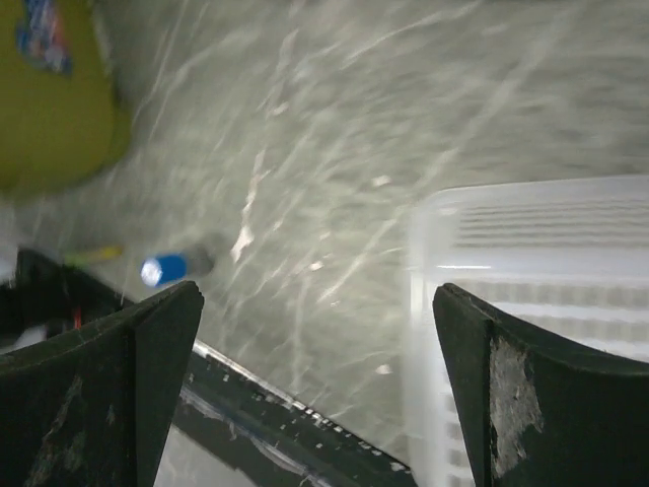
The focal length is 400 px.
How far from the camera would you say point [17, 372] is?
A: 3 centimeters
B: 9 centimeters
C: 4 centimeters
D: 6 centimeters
D
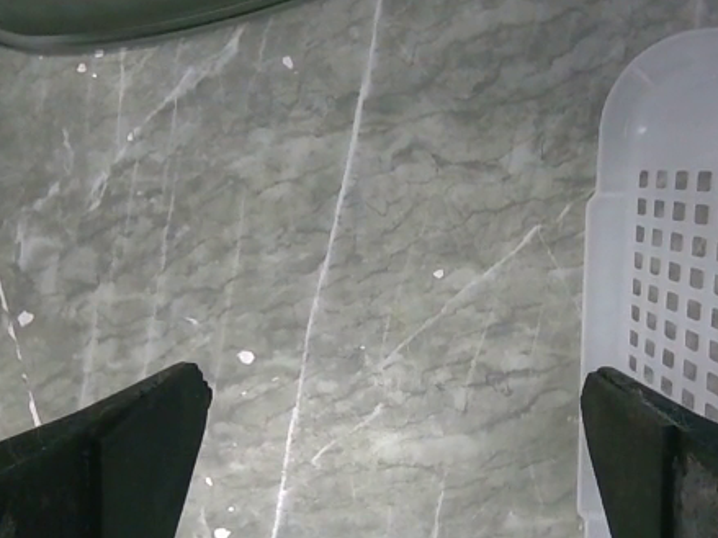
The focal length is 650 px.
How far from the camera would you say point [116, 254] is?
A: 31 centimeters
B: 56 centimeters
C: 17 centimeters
A
